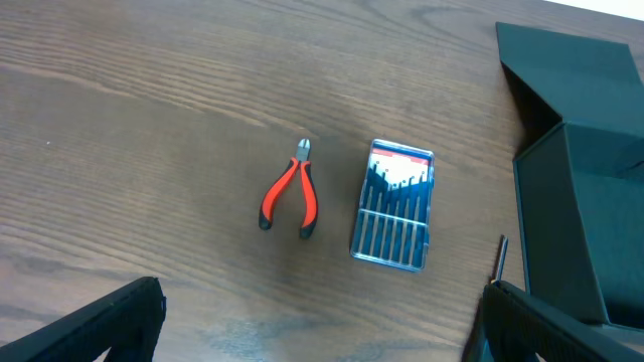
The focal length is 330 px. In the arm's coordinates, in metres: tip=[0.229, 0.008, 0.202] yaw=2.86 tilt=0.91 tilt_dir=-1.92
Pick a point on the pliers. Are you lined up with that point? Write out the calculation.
Pliers: pixel (298, 161)
Going straight down, the gripper lands at: (300, 326)
Offset right in the image ≈ -0.009 m
Offset up in the image ≈ 0.161 m
Image right, in the arm's axes = (cos(yaw), sin(yaw)) = (cos(2.86), sin(2.86)) = (-0.961, 0.278)
Image up, in the arm's axes = (-sin(yaw), cos(yaw)) = (-0.278, -0.961)
Move = offset right · image right + offset up · image up = -0.009 · (-0.961, 0.278) + 0.161 · (-0.278, -0.961) = (-0.036, -0.157) m
Goal = tip + move = (0.229, 0.008) + (-0.036, -0.157) = (0.193, -0.149) m
Distance to move = √((-0.036)² + (-0.157)²) = 0.161 m
Lined up (within 0.02 m)? 0.161 ≥ 0.02, so no
